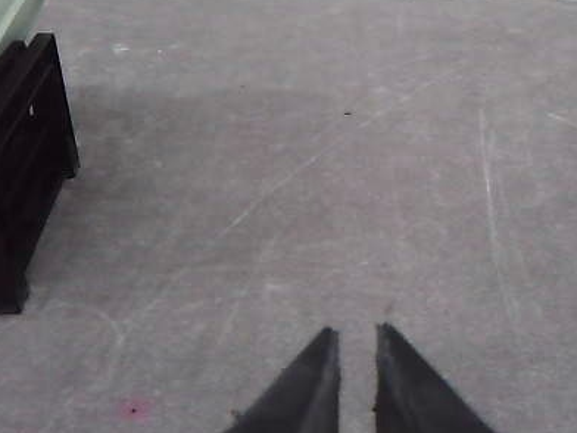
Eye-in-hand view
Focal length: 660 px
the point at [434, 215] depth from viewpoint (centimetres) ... 36
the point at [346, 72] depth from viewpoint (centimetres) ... 51
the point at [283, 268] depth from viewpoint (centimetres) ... 32
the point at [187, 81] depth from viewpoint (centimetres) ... 49
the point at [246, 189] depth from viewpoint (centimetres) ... 37
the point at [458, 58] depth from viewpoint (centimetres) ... 54
